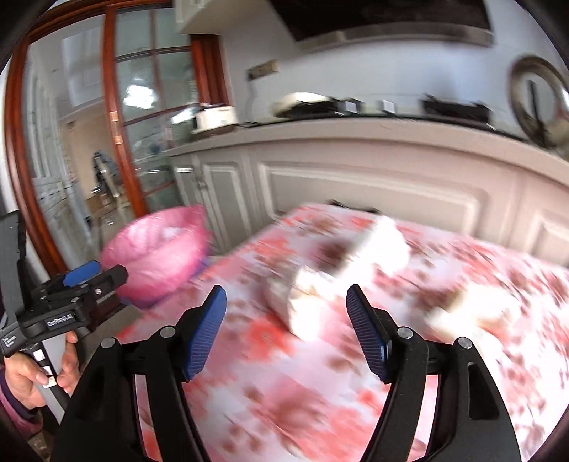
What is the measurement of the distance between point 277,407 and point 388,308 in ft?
0.57

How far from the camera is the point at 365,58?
0.70m

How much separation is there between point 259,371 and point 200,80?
1.72 metres

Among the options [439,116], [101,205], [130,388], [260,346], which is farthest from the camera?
[101,205]

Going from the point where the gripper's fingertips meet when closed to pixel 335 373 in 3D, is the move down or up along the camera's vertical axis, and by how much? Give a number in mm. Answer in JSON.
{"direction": "down", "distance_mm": 103}

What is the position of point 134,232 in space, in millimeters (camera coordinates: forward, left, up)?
(444, 372, 5)

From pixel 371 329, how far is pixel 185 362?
73 mm

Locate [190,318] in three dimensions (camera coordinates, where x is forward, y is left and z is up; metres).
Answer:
(0.085, 0.042, -0.036)

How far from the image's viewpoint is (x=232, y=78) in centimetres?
124.9

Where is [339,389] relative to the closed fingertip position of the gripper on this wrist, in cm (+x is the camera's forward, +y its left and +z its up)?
(4.1, -5.0, -11.3)

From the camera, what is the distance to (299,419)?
0.15 m

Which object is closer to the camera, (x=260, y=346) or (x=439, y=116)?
(x=260, y=346)

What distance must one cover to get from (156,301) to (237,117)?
1461 millimetres

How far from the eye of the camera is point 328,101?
61.0 cm

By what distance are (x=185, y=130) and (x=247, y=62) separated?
0.65 m

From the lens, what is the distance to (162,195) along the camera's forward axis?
1343mm

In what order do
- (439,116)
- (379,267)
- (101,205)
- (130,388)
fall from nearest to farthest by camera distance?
(130,388) < (379,267) < (439,116) < (101,205)

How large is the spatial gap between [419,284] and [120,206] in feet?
9.11

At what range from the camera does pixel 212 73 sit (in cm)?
123.7

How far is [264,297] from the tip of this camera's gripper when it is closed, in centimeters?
17.9

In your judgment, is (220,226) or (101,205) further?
(101,205)

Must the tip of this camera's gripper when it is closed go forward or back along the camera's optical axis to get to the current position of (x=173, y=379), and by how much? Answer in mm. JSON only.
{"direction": "back", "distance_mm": 79}

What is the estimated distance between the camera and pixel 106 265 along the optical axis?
310 millimetres

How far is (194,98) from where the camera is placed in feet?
4.23

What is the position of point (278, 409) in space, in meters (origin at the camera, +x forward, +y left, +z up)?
(0.161, 0.008, -0.166)

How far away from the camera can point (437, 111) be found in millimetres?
409

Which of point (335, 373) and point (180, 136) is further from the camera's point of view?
point (180, 136)
